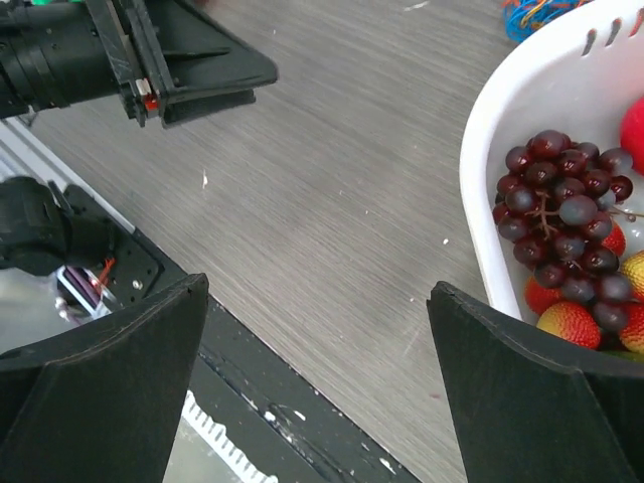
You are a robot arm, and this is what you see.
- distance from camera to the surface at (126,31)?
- 8.8 in
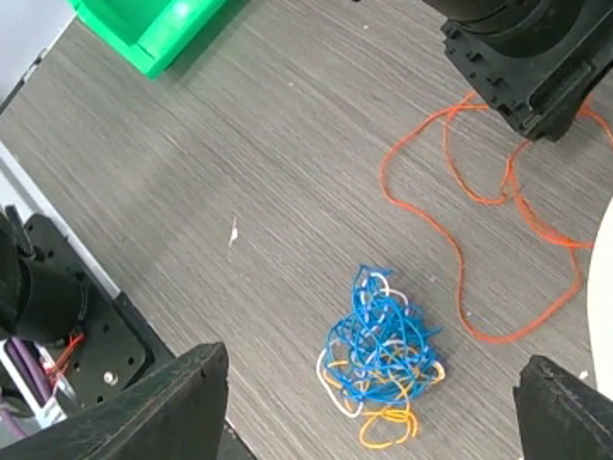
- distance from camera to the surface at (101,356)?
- 21.3 in
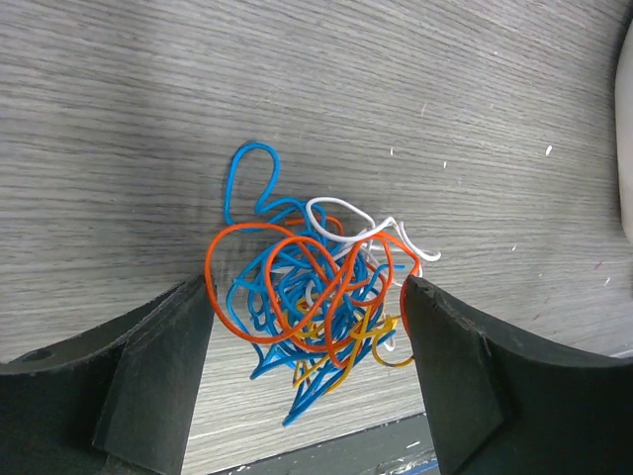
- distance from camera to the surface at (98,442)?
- 2.7 in
